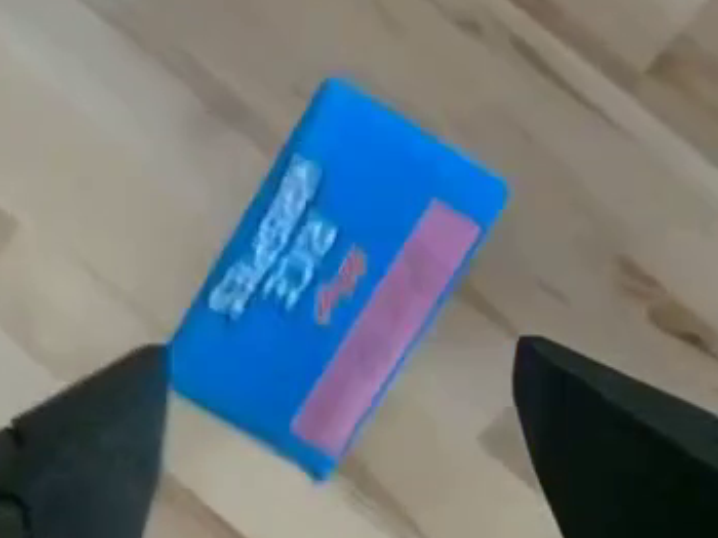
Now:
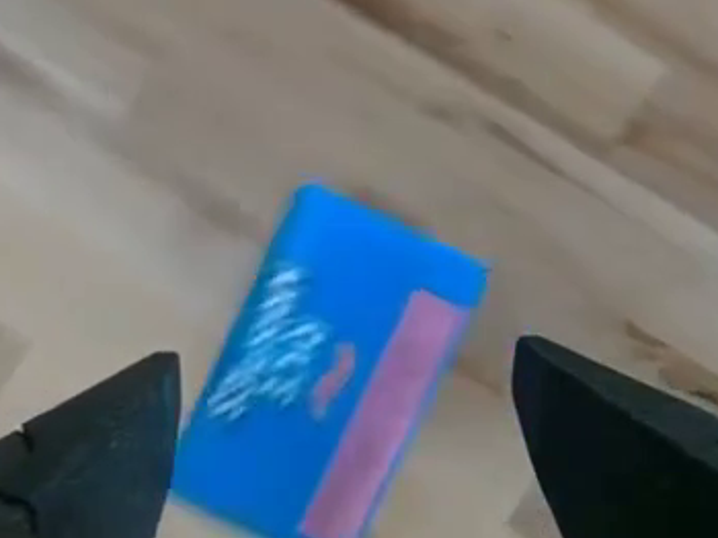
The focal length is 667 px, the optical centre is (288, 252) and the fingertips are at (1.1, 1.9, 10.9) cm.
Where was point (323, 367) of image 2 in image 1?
[329, 273]
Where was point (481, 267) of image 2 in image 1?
[501, 186]
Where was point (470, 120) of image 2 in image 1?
[499, 35]
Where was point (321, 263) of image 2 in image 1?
[338, 165]
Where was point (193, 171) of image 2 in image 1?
[206, 58]
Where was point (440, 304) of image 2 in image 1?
[455, 218]
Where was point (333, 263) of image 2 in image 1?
[351, 166]
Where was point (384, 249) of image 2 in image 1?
[405, 157]
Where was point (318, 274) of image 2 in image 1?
[335, 175]
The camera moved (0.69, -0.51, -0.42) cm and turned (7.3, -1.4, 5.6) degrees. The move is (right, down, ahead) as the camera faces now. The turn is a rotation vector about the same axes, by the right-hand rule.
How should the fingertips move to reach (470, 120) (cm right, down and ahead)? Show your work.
Same point in image 1: (499, 35)
Lens distortion: small
With the camera's turn undone = (499, 35) rotated by (-7.3, 1.4, -5.6) degrees = (492, 105)
Shift in x = 492 - 470 = 22 px
Pixels from centre = 492 - 288 = 204 px
Depth = (focal length * move right - pixels from centre * move ahead) / shift = (667 * 0.69 - 204 * (-0.42)) / 22 = (460.23 - (-85.68)) / 22 = 545.91 / 22 = 24.8 cm
Right of the camera = (x - centre x) * depth / focal length = (470 - 288) * 24.8 / 667 = 6.8 cm
Down from the camera = (y - centre y) * depth / focal length = (120 - 252) * 24.8 / 667 = -4.9 cm
From the fingertips = (right, down, depth) - fingertips = (6.8, -4.9, 24.8) - (1.1, 1.9, 10.9) = (5.7, -6.8, 13.9) cm
Between the fingers? no
